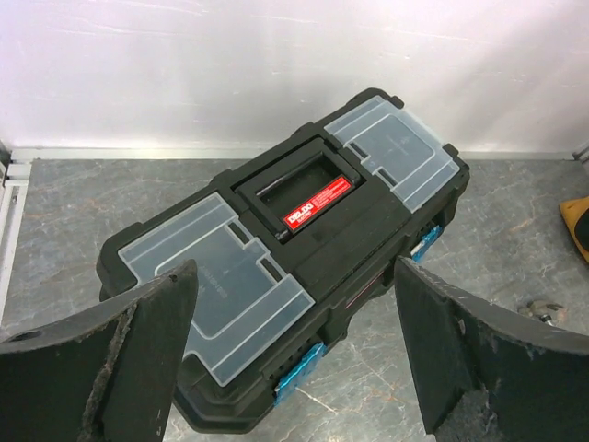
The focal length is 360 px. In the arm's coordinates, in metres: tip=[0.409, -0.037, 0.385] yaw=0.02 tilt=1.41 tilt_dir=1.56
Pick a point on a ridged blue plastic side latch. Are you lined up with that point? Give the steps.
Ridged blue plastic side latch: at (299, 373)
Where the gripper would land if it went straight down: (256, 349)
Gap right in the image ≈ 0.050 m
Gap up in the image ≈ -0.007 m
Image right, in the arm's axes = (cos(yaw), sin(yaw)) = (cos(0.02), sin(0.02)) = (1.000, 0.020)
Image up, in the arm's axes = (-sin(yaw), cos(yaw)) = (-0.020, 1.000)
Move = gap right × image right + gap up × image up = 0.050 × (1.000, 0.020) + (-0.007) × (-0.020, 1.000) = (0.050, -0.006) m
Target = tip + move = (0.409, -0.037) + (0.050, -0.006) = (0.459, -0.043) m
Length of the move = √(0.050² + (-0.006)²) = 0.050 m
Lined up (within 0.02 m)? 0.050 ≥ 0.02, so no
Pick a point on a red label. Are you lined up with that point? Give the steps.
Red label: at (332, 192)
Where the gripper would land if it went straight down: (256, 349)
Gap right in the image ≈ 0.071 m
Gap up in the image ≈ 0.160 m
Image right, in the arm's axes = (cos(yaw), sin(yaw)) = (cos(0.02), sin(0.02)) = (1.000, 0.020)
Image up, in the arm's axes = (-sin(yaw), cos(yaw)) = (-0.020, 1.000)
Move = gap right × image right + gap up × image up = 0.071 × (1.000, 0.020) + 0.160 × (-0.020, 1.000) = (0.068, 0.161) m
Target = tip + move = (0.409, -0.037) + (0.068, 0.161) = (0.477, 0.124) m
Length of the move = √(0.068² + 0.161²) = 0.175 m
Lined up (within 0.02 m)? 0.175 ≥ 0.02, so no
